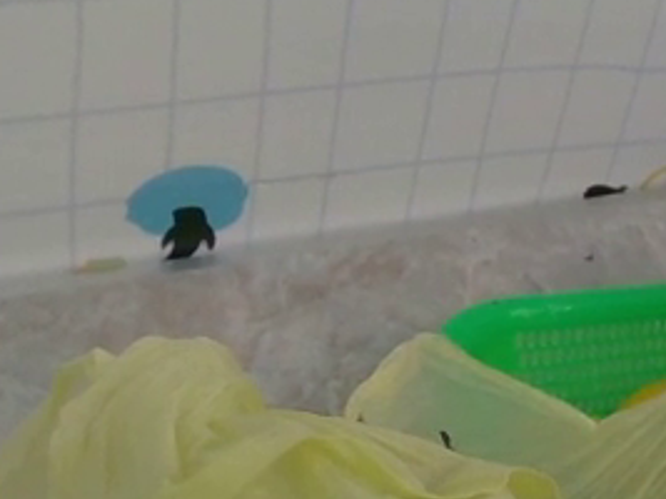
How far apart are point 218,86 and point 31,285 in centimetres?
18.9

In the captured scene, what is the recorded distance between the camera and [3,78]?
24.60 inches

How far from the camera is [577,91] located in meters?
0.816

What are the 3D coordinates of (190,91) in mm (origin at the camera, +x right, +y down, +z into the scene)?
(-98, -110, 680)

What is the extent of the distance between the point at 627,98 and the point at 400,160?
22.3 cm

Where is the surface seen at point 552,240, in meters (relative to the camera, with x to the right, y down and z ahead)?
(0.178, -0.007, 0.783)

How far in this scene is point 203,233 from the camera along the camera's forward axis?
2.457 ft

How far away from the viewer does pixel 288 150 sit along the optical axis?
2.420ft

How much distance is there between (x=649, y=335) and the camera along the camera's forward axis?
1.836ft

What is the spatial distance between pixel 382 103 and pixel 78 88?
0.228 m

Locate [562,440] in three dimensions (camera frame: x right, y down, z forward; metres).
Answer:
(0.067, 0.056, 0.286)

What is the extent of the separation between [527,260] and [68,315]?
34.0 centimetres

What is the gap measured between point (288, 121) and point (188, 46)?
99mm

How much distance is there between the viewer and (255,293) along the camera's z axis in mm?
690

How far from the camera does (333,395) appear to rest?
61.1 centimetres

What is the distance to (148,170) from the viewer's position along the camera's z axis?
2.304ft

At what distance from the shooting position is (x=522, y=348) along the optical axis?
54.2 centimetres

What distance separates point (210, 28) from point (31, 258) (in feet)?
0.677
